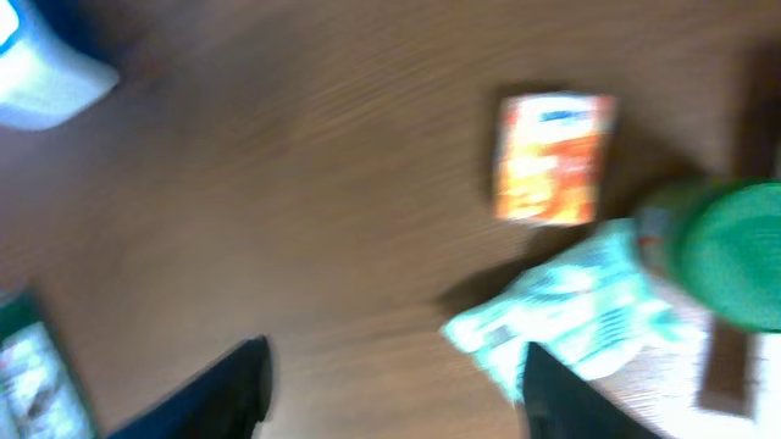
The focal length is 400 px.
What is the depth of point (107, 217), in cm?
36.2
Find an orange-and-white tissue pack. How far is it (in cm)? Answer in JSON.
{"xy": [557, 123], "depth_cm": 23.4}
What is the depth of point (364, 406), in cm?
31.8
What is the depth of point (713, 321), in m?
0.25
